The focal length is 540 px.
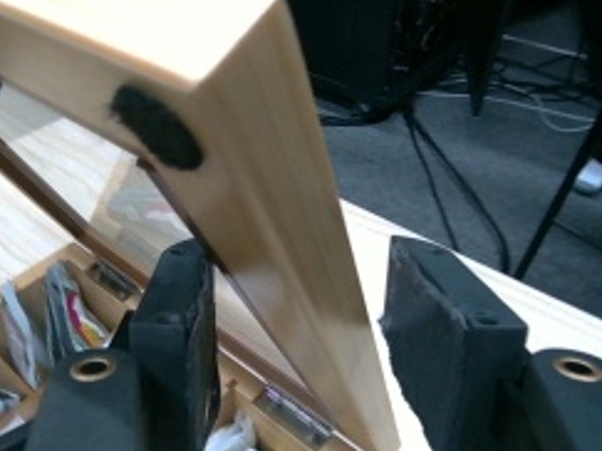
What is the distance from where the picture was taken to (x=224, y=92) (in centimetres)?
4.8

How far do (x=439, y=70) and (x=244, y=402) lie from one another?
1.914m

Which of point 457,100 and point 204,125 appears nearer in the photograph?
point 204,125

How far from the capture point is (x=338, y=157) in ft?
5.445

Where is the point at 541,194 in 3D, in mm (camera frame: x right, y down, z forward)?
(660, -85, 1552)

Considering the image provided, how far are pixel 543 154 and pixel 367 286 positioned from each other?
147.4 cm

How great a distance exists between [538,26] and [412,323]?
89.76 inches

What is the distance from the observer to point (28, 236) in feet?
1.447

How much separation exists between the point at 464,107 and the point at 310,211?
1967 millimetres

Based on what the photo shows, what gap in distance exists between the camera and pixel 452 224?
1450 millimetres

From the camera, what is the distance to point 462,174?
1.616 meters

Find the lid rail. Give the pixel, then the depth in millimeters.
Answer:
[102, 30], 50 millimeters

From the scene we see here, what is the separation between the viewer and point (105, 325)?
31.7 cm

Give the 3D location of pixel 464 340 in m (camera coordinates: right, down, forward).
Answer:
(0.021, 0.015, 0.073)

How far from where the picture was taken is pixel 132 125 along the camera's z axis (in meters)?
0.060

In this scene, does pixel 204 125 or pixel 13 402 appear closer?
pixel 204 125

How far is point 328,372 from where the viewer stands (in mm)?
111

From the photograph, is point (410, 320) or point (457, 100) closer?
point (410, 320)
